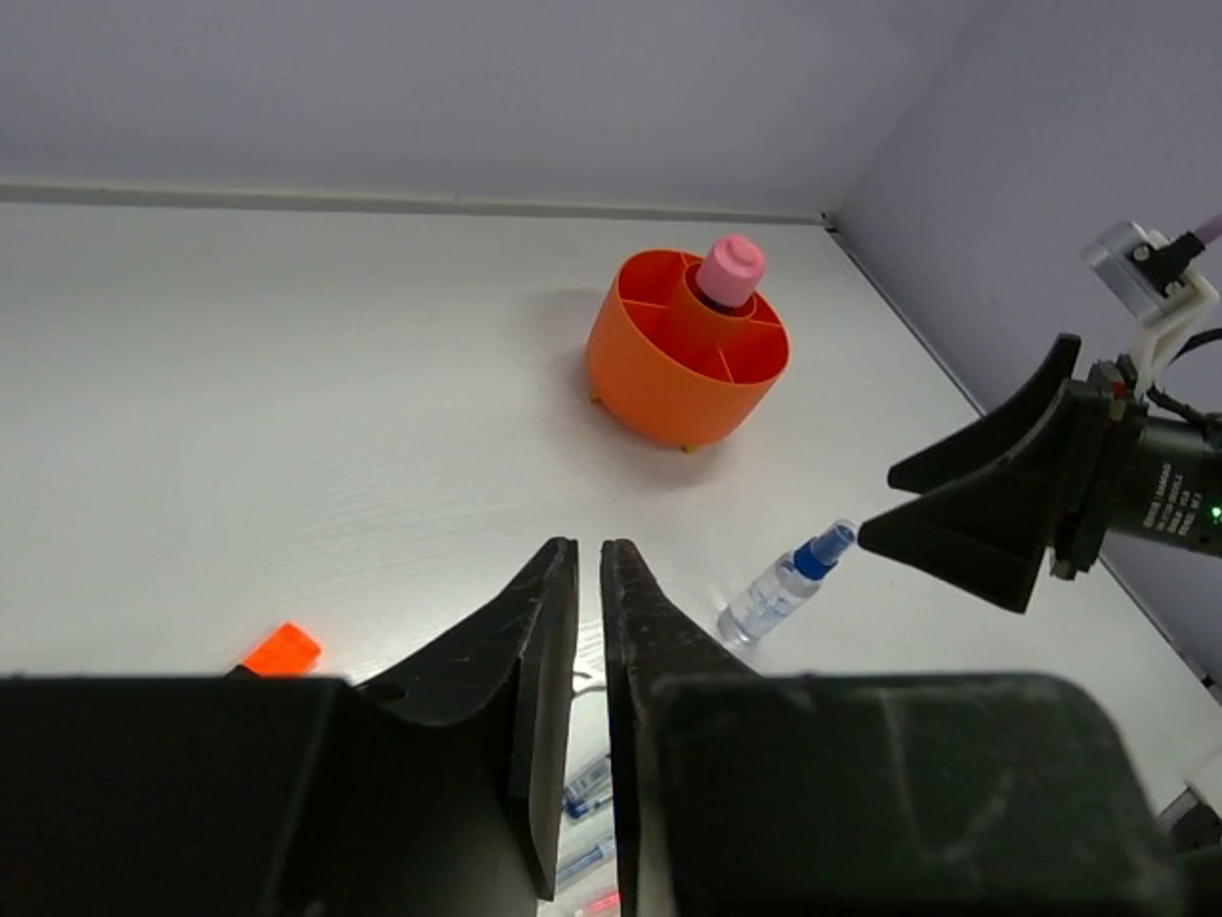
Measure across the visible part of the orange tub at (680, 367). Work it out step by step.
Actual size ≈ 13.7 cm
Edge pixels: (603, 305), (759, 400)
Apparent size = sqrt((759 - 603)^2 + (400 - 305)^2) = 183 px
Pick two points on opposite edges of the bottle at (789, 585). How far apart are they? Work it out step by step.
Actual size ≈ 2.8 cm
Edge pixels: (773, 566), (803, 601)
Apparent size = sqrt((803 - 773)^2 + (601 - 566)^2) = 46 px
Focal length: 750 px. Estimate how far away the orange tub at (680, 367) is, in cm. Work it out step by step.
Depth = focal length * actual size / apparent size = 750 * 13.7 / 183 = 56.1 cm
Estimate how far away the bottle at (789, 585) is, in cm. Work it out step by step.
Depth = focal length * actual size / apparent size = 750 * 2.8 / 46 = 45.7 cm
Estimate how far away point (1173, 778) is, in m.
0.599
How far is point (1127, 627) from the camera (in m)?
0.698
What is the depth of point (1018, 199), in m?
0.815
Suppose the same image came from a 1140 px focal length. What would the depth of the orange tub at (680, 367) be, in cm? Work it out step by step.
Depth = focal length * actual size / apparent size = 1140 * 13.7 / 183 = 85.3 cm
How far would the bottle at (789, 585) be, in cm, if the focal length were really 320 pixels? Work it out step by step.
Depth = focal length * actual size / apparent size = 320 * 2.8 / 46 = 19.5 cm
